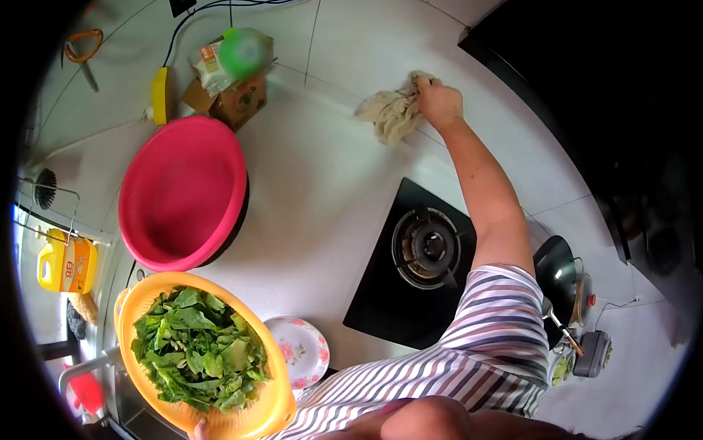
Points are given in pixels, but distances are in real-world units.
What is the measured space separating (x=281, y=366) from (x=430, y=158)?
611 millimetres

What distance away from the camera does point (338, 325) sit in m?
0.47

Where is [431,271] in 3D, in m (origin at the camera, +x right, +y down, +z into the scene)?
(0.201, 0.131, 0.540)

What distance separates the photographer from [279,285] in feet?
1.51

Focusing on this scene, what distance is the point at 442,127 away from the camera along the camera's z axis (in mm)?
356

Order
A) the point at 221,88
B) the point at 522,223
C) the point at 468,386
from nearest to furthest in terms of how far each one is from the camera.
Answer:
the point at 468,386 < the point at 522,223 < the point at 221,88

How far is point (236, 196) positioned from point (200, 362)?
0.28m

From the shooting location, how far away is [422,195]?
0.59 meters

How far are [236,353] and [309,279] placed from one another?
240 mm

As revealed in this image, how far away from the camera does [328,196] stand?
0.53 m

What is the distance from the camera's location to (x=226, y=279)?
44.6 cm

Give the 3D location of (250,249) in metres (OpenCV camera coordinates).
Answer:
(-0.223, 0.064, 0.467)

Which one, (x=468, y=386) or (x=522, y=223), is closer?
(x=468, y=386)

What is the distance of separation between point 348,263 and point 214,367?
35.0 centimetres

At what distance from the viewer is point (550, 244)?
55.1 cm

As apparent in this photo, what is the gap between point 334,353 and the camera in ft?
1.48

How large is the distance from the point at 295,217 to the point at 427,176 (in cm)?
37.1

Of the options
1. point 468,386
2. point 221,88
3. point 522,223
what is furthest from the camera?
point 221,88

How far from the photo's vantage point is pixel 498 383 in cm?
12.0

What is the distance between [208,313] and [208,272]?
0.24 metres

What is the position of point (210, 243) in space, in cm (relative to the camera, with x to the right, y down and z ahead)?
(-23.1, 3.8, 31.9)
